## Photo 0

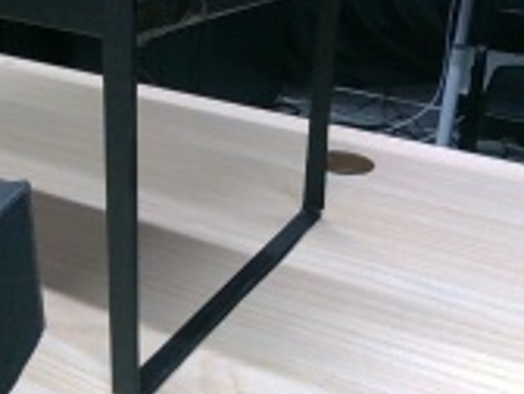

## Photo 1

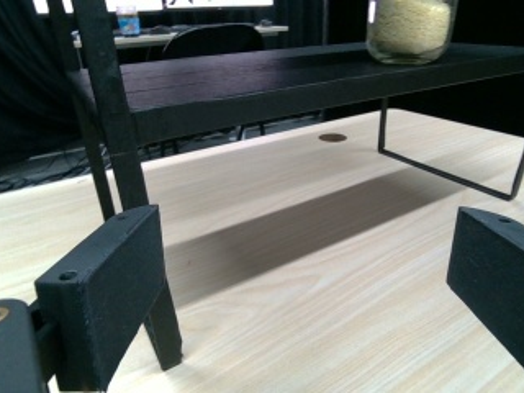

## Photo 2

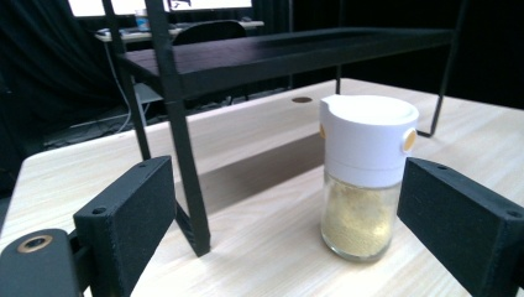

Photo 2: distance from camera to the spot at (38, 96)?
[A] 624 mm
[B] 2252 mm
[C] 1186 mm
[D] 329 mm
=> [B] 2252 mm
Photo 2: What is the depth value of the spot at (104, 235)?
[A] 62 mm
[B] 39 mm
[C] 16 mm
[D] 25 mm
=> [A] 62 mm
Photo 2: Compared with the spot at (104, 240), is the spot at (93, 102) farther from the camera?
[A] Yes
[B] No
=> [A] Yes
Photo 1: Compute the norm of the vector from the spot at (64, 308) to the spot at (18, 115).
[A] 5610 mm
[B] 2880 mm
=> [B] 2880 mm
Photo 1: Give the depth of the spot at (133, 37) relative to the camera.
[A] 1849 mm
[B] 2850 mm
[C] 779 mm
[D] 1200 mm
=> [A] 1849 mm
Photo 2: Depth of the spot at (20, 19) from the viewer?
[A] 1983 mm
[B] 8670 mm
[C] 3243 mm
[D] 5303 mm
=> [A] 1983 mm
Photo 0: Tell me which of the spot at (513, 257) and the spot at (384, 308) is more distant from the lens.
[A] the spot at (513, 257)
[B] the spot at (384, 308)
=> [A] the spot at (513, 257)
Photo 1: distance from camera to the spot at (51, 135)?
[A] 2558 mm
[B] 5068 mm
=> [A] 2558 mm
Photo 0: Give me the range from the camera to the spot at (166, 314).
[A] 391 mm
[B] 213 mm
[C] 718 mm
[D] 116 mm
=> [A] 391 mm
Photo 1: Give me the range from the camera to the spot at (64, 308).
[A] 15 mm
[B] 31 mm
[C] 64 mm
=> [C] 64 mm
